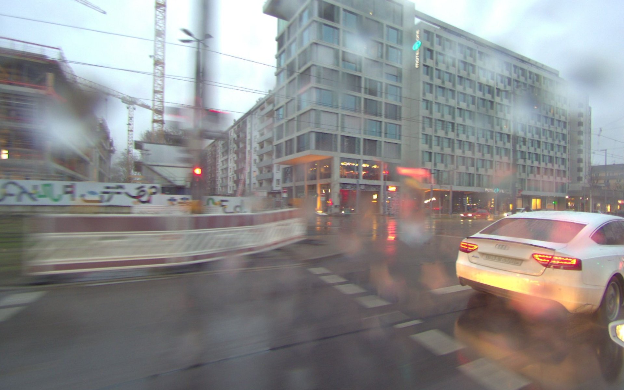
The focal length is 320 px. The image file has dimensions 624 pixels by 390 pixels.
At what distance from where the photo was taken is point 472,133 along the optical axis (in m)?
60.4

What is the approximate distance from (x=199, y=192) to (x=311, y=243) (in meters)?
3.55

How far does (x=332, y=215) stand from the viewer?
42.5 m

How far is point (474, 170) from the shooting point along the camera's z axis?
60.2 meters

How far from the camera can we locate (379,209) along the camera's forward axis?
5181cm

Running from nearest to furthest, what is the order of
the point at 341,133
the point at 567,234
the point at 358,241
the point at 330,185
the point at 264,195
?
the point at 567,234
the point at 264,195
the point at 358,241
the point at 330,185
the point at 341,133

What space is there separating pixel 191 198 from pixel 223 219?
83 centimetres

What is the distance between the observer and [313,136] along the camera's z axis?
1816 inches

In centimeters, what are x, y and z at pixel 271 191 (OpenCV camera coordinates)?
(-116, -15, 863)

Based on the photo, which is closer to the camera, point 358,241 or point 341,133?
point 358,241

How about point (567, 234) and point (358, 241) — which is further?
point (358, 241)

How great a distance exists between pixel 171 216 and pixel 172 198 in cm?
33

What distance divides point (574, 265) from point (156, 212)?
6.33 m

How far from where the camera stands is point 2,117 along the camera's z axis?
33.3 meters

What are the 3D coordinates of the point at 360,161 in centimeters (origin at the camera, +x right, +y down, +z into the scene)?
(718, -546, 4988)

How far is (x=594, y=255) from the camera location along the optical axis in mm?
3838

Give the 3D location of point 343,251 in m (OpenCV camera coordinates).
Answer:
(0.78, 1.38, 8.50)

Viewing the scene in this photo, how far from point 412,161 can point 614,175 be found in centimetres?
3088

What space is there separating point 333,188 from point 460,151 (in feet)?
88.4

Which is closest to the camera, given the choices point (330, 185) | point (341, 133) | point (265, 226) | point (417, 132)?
point (265, 226)

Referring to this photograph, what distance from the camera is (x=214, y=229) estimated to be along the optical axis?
22.2 ft

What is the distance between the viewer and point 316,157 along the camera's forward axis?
51.7 metres

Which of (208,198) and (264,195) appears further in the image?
(264,195)
